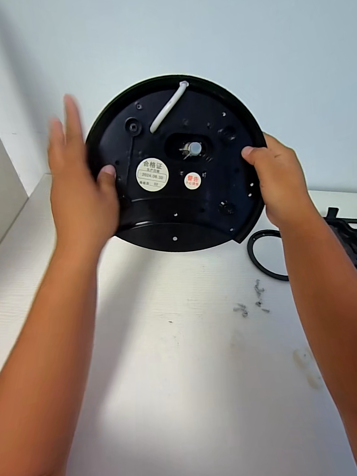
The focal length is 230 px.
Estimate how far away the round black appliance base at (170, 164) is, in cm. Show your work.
Edge pixels: (86, 145), (265, 145)
Actual size ≈ 21.6 cm
Size in pixels = 265 - 86 = 179 px
Depth = focal length * actual size / size in pixels = 230 * 21.6 / 179 = 27.8 cm
